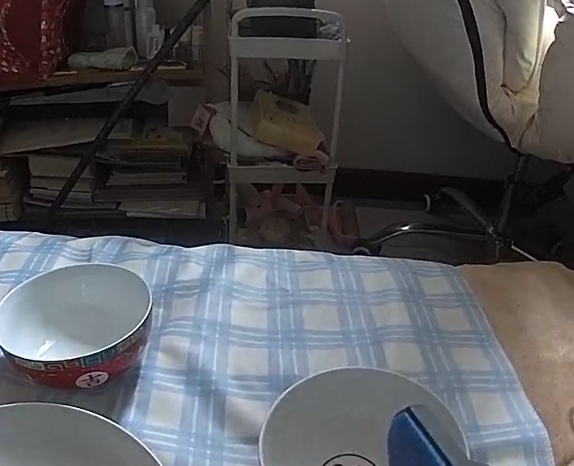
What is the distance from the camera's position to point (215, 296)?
401 mm

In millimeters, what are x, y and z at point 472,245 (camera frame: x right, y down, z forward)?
(485, 26, 1249)

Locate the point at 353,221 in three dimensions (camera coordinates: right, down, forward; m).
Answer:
(0.171, -0.029, 1.294)

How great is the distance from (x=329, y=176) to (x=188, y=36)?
404mm

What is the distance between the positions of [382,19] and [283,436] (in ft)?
3.72

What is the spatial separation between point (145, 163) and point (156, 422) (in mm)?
848

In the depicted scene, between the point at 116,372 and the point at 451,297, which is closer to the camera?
the point at 116,372

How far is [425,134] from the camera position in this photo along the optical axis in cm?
137.1

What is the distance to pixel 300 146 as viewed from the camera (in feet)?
2.89

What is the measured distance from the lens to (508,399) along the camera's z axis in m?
0.33

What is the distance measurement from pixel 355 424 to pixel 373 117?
1.14 m

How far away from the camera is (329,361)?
359 millimetres

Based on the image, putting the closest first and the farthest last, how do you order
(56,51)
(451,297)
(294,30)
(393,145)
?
(451,297), (294,30), (56,51), (393,145)

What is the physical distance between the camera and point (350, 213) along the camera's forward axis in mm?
1328

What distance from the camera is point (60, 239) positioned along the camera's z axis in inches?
18.13

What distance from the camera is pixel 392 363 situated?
0.36 meters

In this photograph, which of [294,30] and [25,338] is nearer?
[25,338]
